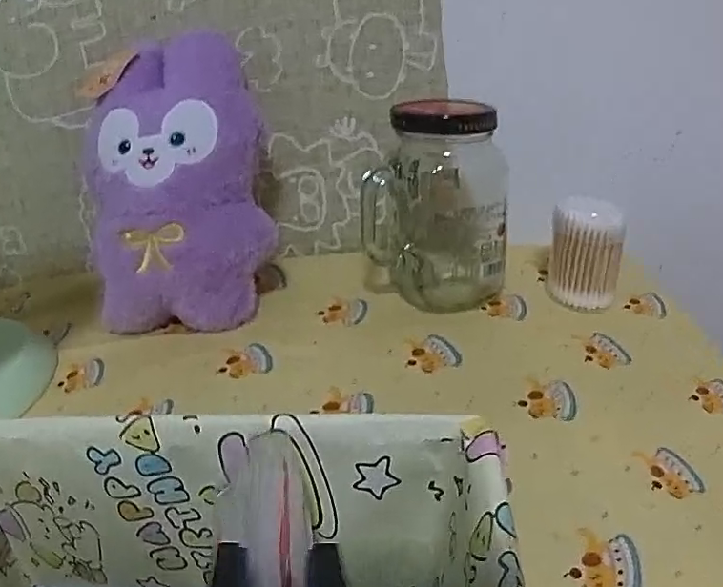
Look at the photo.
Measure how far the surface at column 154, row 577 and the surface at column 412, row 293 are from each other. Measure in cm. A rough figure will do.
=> Estimated: 28 centimetres.
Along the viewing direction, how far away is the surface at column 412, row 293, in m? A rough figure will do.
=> Looks like 0.43 metres.
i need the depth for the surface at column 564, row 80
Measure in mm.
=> I'd say 471 millimetres.
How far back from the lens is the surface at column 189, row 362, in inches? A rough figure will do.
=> The depth is 15 inches.
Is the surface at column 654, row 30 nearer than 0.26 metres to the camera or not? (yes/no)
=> no
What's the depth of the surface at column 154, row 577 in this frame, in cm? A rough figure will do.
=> 19 centimetres, roughly.
